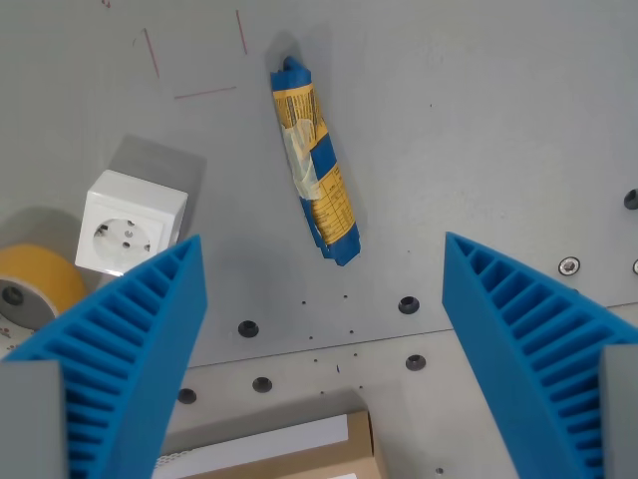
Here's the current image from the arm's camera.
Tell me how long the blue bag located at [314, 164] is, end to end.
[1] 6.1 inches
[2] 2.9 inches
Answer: 1
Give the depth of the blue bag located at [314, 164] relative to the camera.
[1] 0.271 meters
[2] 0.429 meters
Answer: 2
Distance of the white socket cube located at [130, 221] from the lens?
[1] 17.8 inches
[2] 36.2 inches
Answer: 1
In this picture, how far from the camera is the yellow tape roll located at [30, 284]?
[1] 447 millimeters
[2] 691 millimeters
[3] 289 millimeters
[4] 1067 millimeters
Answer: 1
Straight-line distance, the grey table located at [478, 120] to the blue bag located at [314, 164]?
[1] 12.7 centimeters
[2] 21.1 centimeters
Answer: 1
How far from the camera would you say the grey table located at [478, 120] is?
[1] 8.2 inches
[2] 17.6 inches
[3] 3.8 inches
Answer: 2
